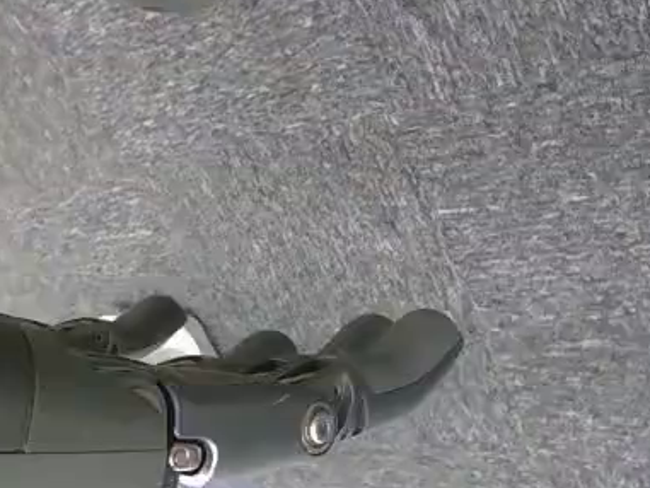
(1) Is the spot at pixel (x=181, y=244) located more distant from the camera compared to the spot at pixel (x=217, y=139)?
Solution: yes
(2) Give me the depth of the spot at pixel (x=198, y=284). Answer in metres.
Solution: 1.24
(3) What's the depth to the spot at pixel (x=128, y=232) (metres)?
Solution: 1.28
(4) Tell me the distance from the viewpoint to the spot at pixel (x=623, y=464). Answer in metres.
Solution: 0.94
